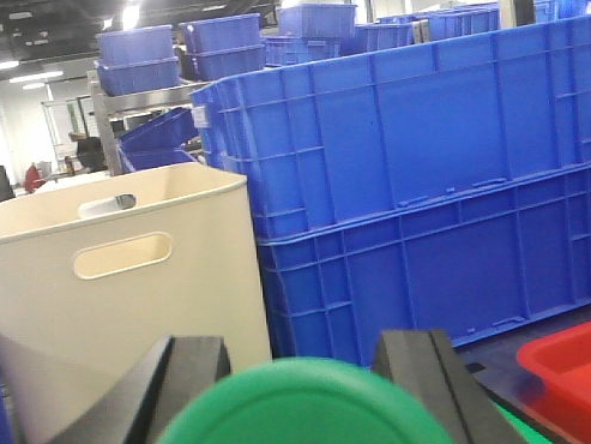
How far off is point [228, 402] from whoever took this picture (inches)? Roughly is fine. About 3 in
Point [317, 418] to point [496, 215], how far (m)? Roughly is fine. About 0.59 m
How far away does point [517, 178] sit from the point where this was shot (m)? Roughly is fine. About 0.63 m
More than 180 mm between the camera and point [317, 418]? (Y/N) N
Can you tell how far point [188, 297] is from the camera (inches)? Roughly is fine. About 20 in
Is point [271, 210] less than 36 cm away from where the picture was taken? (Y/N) N
